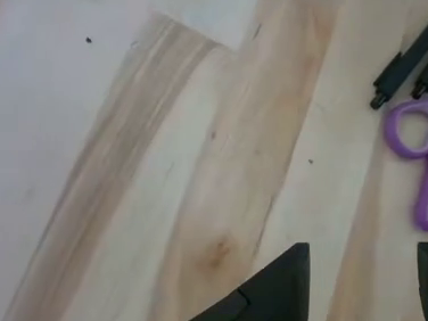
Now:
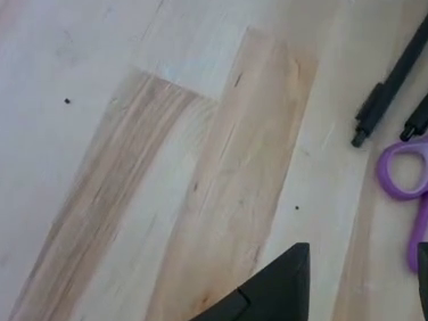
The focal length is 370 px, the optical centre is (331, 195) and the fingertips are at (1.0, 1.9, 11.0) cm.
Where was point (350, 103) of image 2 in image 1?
[366, 64]
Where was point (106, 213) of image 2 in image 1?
[127, 154]
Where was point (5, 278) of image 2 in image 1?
[30, 211]
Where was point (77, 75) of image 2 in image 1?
[99, 14]
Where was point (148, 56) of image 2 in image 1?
[170, 1]
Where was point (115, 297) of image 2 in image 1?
[135, 238]
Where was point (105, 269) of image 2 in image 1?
[126, 207]
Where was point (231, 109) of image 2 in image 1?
[249, 61]
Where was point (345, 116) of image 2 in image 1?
[360, 73]
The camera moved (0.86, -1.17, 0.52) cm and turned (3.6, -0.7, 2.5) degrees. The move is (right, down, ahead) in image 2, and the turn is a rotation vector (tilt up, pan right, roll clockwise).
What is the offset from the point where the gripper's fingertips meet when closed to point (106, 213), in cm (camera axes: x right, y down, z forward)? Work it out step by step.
Match in image 1: (127, 154)
Lens distortion: small
Without the rotation = (127, 154) rotated by (-3.6, 0.7, -2.5) degrees = (133, 186)
Shift in x = 133 − 106 = 27 px
Pixels from centre = 133 − 331 = -198 px
Depth = (focal length × move right − pixels from centre × move ahead) ÷ shift = (370 × 0.86 − (-198) × 0.52) ÷ 27 = (318.2 − (-102.96)) ÷ 27 = 421.16 ÷ 27 = 15.6 cm
Right of the camera = (x − centre x) × depth ÷ focal length = (106 − 331) × 15.6 ÷ 370 = -9.5 cm
Down from the camera = (y − centre y) × depth ÷ focal length = (213 − 195) × 15.6 ÷ 370 = 0.8 cm
Offset = (right, down, depth) − fingertips = (-9.5, 0.8, 15.6) − (1.0, 1.9, 11.0) = (-10.5, -1.1, 4.6) cm
Would closing now pinch that exact spot? no
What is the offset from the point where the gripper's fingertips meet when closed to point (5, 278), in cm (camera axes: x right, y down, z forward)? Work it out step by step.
Match in image 1: (30, 211)
Lens distortion: small
Without the rotation = (30, 211) rotated by (-3.6, 0.7, -2.5) degrees = (37, 247)
Shift in x = 37 − 5 = 32 px
Pixels from centre = 37 − 331 = -294 px
Depth = (focal length × move right − pixels from centre × move ahead) ÷ shift = (370 × 0.86 − (-294) × 0.52) ÷ 32 = (318.2 − (-152.88)) ÷ 32 = 471.08 ÷ 32 = 14.7 cm
Right of the camera ≈ -13.1 cm
Down from the camera ≈ 3.4 cm
Offset = (right, down, depth) − fingertips = (-13.1, 3.4, 14.7) − (1.0, 1.9, 11.0) = (-14.1, 1.5, 3.7) cm
Would closing now pinch that exact spot? no
